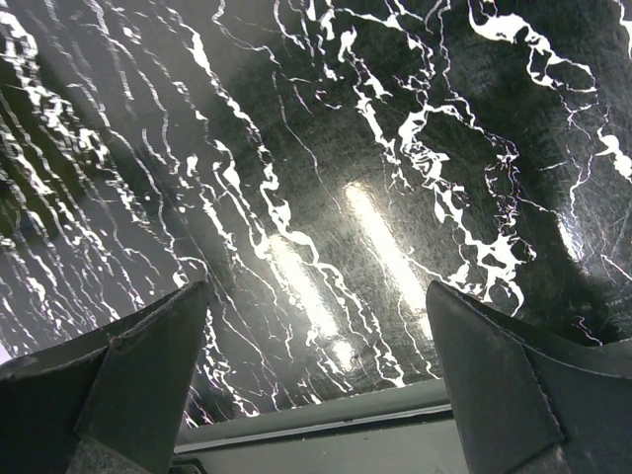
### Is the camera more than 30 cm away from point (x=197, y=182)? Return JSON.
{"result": true}

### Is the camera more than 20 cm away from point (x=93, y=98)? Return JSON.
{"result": true}

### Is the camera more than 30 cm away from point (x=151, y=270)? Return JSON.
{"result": true}

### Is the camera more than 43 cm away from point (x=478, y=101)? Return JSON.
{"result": false}

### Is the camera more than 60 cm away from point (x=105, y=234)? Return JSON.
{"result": false}

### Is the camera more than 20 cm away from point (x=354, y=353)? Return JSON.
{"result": true}

